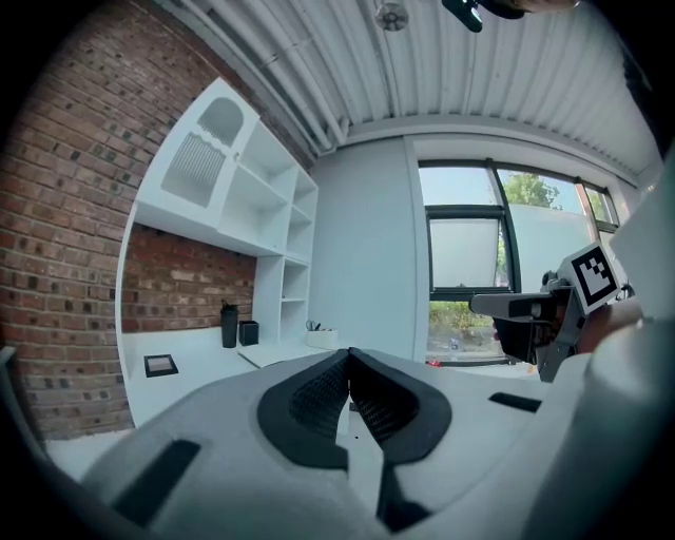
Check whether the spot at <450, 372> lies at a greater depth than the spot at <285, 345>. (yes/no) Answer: no
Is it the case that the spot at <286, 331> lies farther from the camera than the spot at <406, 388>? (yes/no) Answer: yes
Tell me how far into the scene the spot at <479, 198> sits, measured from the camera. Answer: ~51.6 inches
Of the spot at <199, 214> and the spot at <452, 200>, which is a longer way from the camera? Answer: the spot at <452, 200>
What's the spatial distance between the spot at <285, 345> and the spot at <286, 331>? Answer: ~12.2 inches
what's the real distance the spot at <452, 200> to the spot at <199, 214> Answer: ~78.6 inches
